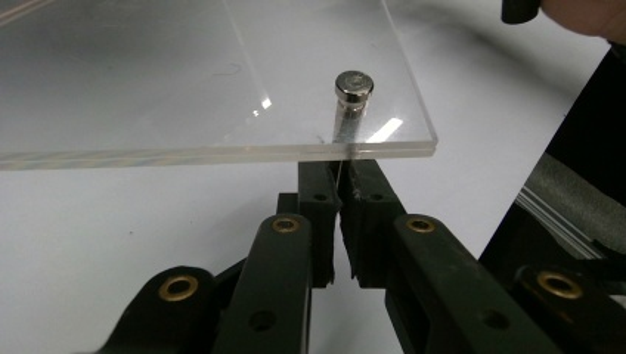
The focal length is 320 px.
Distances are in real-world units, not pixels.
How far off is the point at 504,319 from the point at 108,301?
104 mm

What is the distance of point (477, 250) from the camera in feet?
0.461

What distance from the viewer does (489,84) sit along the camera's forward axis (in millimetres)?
223

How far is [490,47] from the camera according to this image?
0.842ft

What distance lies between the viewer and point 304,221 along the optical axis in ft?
0.243

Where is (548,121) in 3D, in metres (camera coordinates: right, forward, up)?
(0.160, 0.217, 0.038)

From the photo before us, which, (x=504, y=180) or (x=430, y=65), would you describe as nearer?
(x=504, y=180)

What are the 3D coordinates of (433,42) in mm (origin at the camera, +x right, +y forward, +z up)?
(89, 237, 101)

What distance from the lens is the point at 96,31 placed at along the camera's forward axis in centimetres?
15.8

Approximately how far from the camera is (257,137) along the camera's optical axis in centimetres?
14.5

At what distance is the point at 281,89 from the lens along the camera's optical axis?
0.167 metres

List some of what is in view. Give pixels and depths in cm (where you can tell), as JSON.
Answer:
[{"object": "capped standoff", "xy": [353, 89], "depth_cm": 8.8}, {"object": "thin pin", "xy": [340, 162]}]

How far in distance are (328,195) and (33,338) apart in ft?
0.295

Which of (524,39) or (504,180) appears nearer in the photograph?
(504,180)

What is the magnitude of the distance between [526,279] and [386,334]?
0.064 m

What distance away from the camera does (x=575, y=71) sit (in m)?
0.274

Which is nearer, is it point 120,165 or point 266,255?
point 266,255

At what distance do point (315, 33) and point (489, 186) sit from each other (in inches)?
5.41
